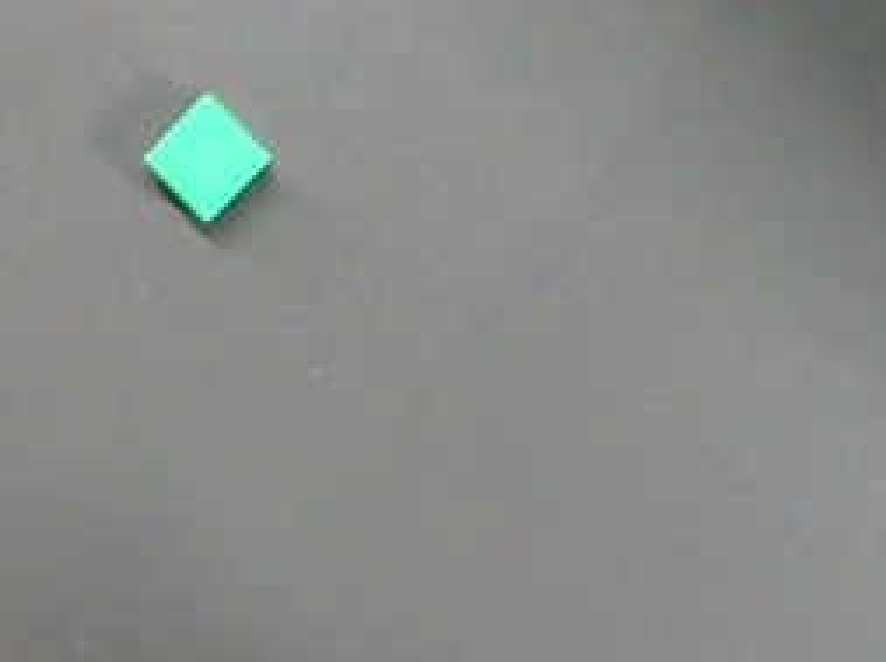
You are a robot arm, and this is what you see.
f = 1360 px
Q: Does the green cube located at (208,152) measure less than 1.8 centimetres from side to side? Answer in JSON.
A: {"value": false}
